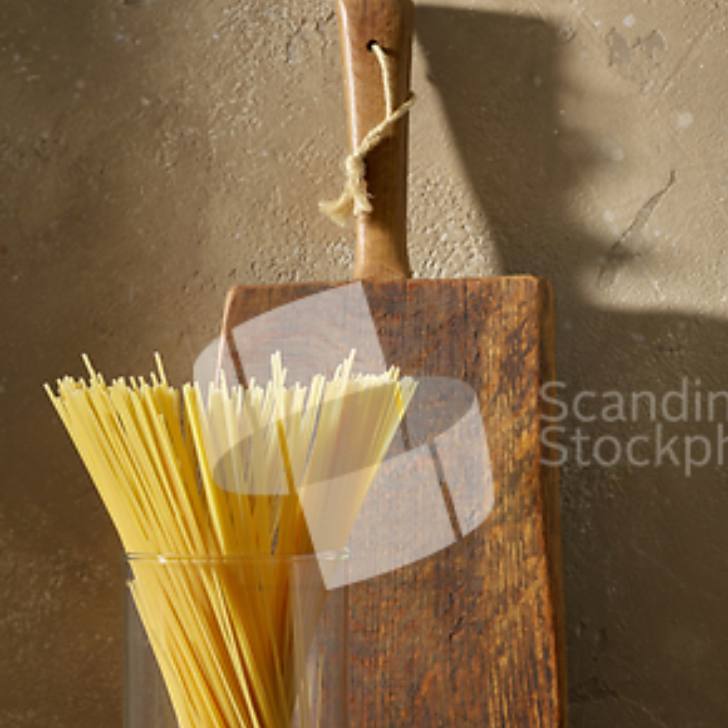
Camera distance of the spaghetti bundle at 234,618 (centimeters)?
64.0 cm.

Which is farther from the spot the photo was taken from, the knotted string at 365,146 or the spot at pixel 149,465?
The knotted string at 365,146, by depth.

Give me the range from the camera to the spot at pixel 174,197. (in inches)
Close to 32.5 in.

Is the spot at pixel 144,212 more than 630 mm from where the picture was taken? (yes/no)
yes

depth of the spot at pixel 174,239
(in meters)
Estimated at 0.824 m.

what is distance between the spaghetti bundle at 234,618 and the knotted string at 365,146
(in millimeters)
I'd say 267 mm.

